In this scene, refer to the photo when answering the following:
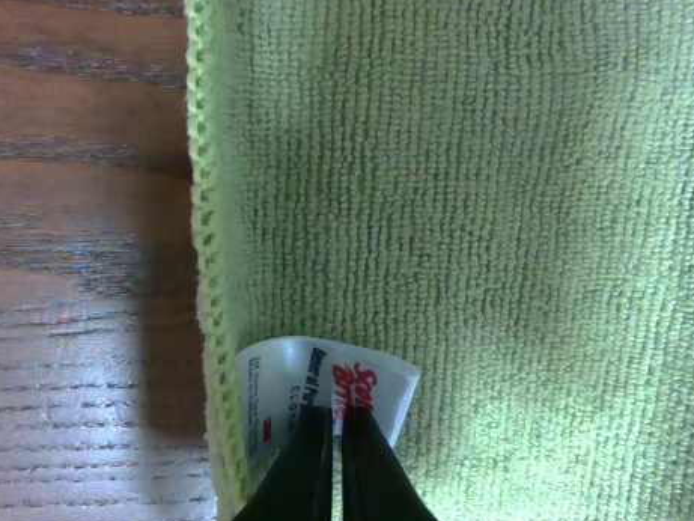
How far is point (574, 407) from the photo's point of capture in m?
0.097

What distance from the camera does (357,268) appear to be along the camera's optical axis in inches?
3.44

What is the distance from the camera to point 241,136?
0.265 ft

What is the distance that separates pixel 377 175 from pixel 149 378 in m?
0.055

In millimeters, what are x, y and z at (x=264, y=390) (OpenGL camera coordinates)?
(-15, -23, -88)

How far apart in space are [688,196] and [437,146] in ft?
0.160

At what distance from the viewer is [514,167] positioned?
88 millimetres

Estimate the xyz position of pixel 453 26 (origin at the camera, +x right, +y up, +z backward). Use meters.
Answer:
(0.018, 0.040, -0.082)

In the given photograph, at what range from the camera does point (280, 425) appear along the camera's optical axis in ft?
0.296

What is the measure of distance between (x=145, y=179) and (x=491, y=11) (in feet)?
0.214

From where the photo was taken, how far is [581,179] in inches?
3.51

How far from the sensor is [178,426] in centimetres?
9.2

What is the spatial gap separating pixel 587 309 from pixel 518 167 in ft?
0.100

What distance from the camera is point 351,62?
3.20 inches

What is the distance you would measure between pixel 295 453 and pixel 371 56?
64 millimetres

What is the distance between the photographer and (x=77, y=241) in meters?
0.082

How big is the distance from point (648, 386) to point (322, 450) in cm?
6.7

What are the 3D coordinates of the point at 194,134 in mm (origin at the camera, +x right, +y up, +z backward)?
(-23, 19, -75)
